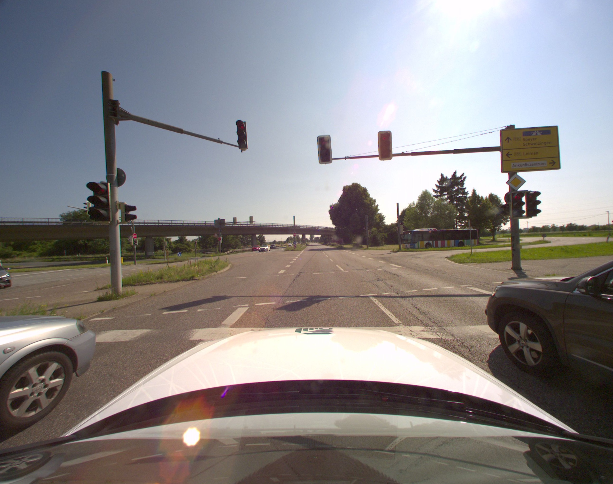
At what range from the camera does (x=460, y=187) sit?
194ft

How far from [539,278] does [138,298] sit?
880cm

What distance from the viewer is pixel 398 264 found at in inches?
555

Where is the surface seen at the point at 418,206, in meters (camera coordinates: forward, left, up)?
(45.31, -21.38, 6.73)

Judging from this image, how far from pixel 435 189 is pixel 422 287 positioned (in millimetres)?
62789

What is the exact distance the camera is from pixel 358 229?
5061 centimetres

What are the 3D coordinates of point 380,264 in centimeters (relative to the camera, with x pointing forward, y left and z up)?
(1477, -451, -150)

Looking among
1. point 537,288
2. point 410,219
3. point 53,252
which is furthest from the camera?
point 53,252

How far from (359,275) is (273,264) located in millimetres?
7960

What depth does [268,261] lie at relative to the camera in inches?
748

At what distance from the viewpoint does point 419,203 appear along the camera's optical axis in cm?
4534

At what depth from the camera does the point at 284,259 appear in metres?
20.9

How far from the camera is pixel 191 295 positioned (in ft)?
22.2

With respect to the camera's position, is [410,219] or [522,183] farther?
[410,219]

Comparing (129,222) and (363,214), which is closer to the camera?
(129,222)

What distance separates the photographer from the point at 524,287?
8.68ft

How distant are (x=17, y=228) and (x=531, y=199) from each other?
58438 mm

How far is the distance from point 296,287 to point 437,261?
12.0 meters

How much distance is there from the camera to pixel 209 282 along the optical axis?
9.25m

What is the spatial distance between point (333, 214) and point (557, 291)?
51590 millimetres

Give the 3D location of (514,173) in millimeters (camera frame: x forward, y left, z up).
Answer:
(10834, -9613, 3122)

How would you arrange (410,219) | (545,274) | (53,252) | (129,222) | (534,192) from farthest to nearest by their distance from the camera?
(53,252), (410,219), (534,192), (129,222), (545,274)

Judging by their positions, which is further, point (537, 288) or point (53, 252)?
point (53, 252)
